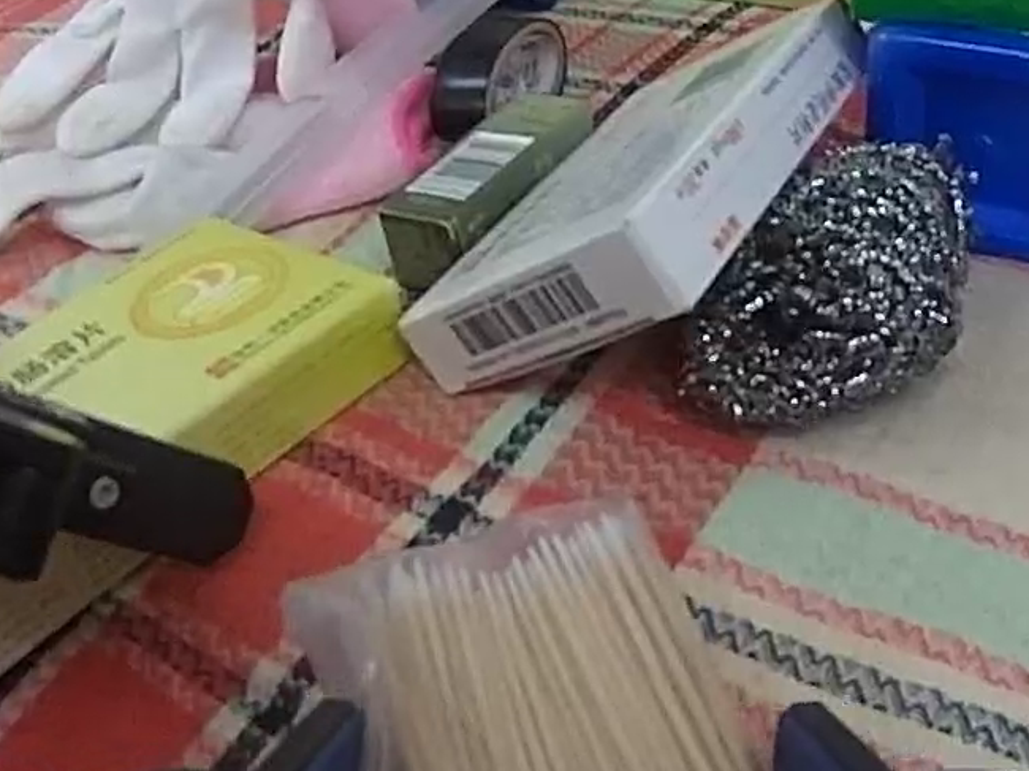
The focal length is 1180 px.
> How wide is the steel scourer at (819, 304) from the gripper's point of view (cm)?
4
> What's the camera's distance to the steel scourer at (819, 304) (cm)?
21
